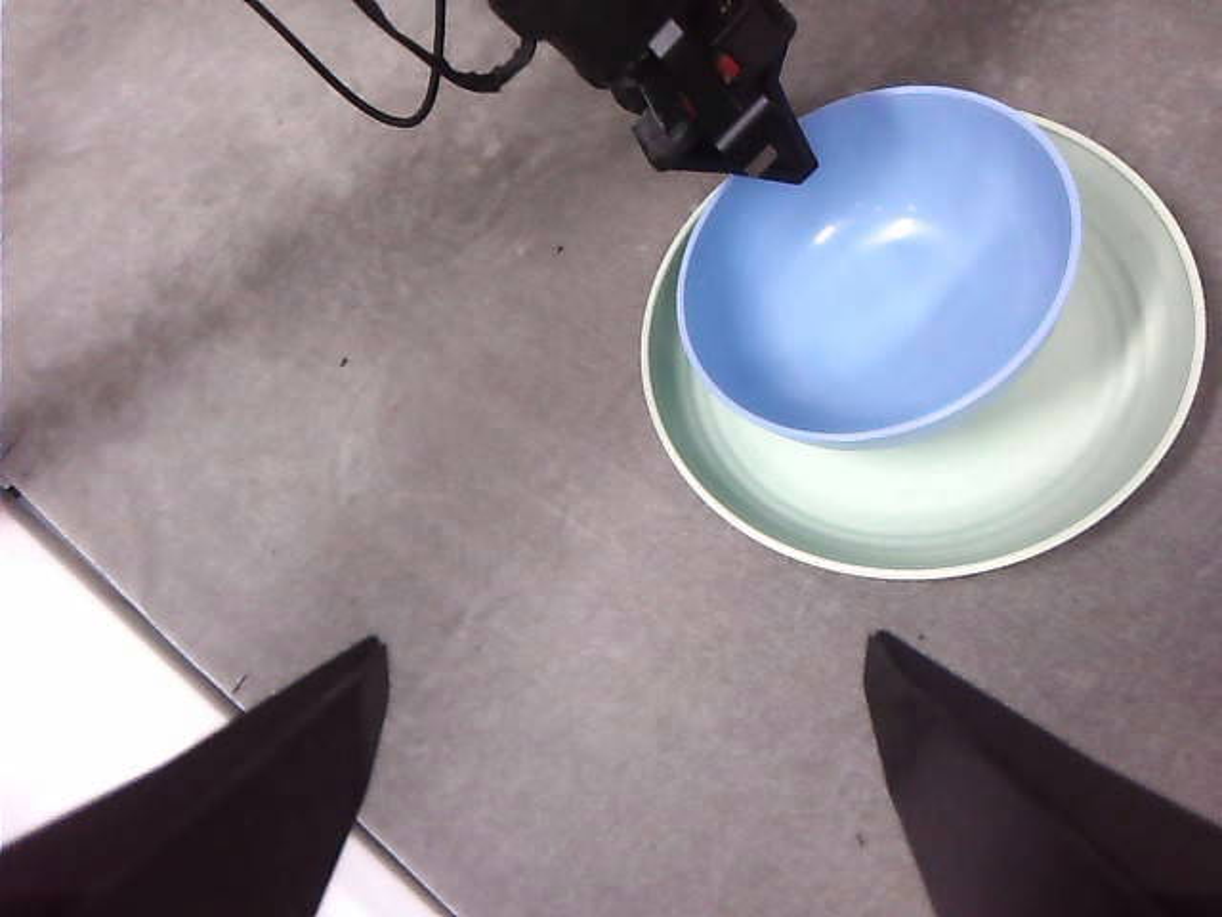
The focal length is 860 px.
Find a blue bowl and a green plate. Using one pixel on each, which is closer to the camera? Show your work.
Blue bowl: pixel (863, 300), depth ≈ 35.6 cm
Green plate: pixel (995, 488), depth ≈ 31.5 cm
Comparison: 31.5 < 35.6
Closer to the camera: green plate
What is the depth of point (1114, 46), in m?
0.37
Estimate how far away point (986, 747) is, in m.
0.09
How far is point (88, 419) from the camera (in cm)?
46.4
